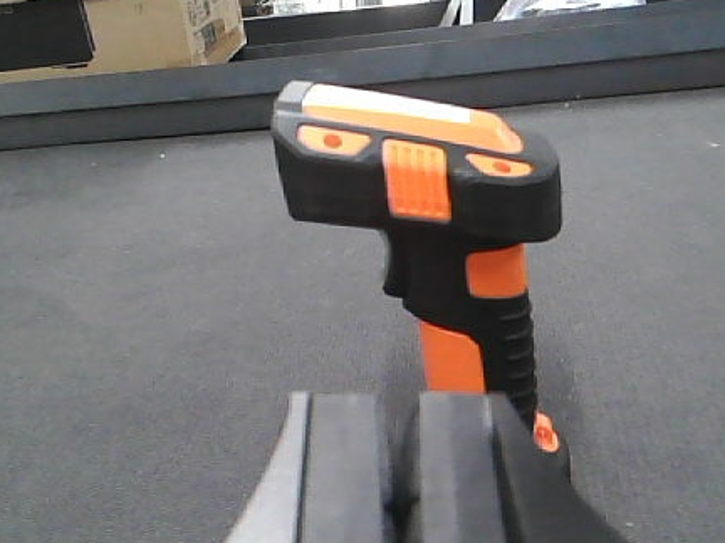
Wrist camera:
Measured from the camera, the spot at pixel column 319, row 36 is 70.5 in away.
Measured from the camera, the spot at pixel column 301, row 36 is 70.8 in away.
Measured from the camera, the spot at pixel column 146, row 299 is 23.5 in away.
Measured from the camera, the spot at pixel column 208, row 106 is 37.1 in away.
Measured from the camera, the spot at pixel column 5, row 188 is 34.2 in away.
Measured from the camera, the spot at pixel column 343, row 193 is 10.8 in away.
